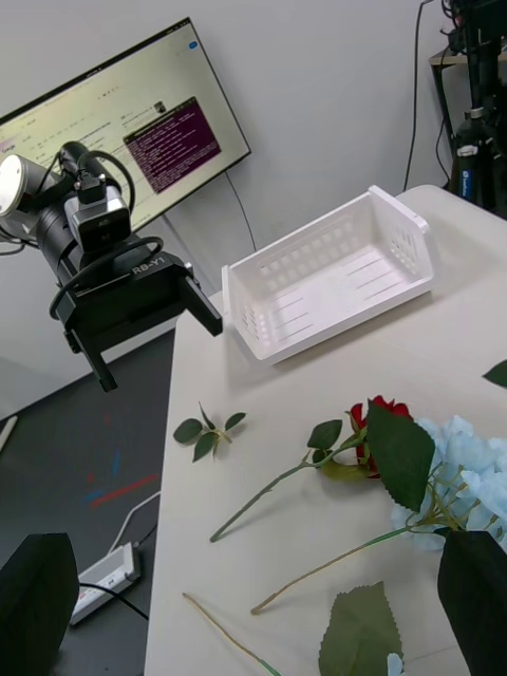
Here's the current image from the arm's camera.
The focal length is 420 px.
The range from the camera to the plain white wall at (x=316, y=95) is 205 cm.
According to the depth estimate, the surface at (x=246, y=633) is 44 cm from the camera.
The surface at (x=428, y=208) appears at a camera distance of 91 cm.
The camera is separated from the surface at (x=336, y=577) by 44 cm.
